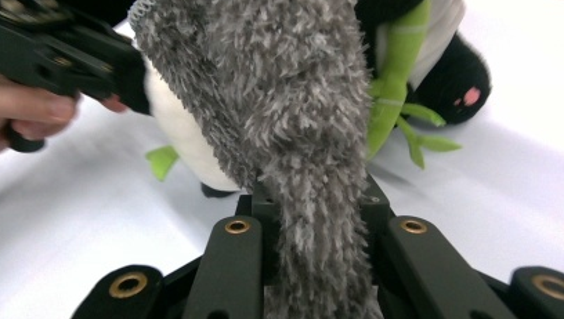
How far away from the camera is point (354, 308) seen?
74mm

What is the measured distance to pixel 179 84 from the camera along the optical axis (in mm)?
96

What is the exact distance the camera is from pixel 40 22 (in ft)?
0.601

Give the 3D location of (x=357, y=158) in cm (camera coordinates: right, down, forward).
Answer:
(1.9, 0.0, 7.5)

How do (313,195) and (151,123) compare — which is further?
(151,123)

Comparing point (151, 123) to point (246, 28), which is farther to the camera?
point (151, 123)

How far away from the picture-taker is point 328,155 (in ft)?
0.243

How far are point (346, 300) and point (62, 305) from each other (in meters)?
0.248

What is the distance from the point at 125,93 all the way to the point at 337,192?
17.2 cm

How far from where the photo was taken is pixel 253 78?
78 millimetres

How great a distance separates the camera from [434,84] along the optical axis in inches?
8.03

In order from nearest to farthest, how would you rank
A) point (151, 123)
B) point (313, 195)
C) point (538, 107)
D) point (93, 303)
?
1. point (93, 303)
2. point (313, 195)
3. point (538, 107)
4. point (151, 123)

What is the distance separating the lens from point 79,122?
34.7cm

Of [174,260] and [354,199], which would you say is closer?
[354,199]

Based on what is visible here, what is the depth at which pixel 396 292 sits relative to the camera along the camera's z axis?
66mm

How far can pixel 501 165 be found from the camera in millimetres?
197

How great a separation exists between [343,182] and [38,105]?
0.215 m

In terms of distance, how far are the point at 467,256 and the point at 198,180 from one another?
201 mm

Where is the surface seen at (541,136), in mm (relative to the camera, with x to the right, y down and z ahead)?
(175, -16, 201)

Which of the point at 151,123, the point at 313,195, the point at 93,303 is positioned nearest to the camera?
the point at 93,303

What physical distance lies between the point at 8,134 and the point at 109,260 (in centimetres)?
12.4

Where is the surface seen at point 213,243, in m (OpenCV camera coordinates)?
(-0.015, 0.019, 0.067)

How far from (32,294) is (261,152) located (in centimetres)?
27.2
